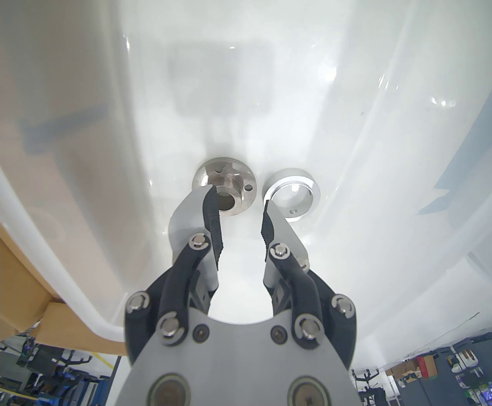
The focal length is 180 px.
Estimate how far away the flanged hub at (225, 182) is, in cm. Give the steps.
True size ~ 5.3 cm
Edge pixels: (203, 163), (251, 204)
Apparent size = sqrt((251 - 203)**2 + (204 - 163)**2) = 63 px
Distance from the camera = focal length * true size / apparent size = 180 * 5.3 / 63 = 15.1 cm
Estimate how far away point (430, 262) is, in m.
0.274
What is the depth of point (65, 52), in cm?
7.7
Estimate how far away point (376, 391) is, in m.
2.895
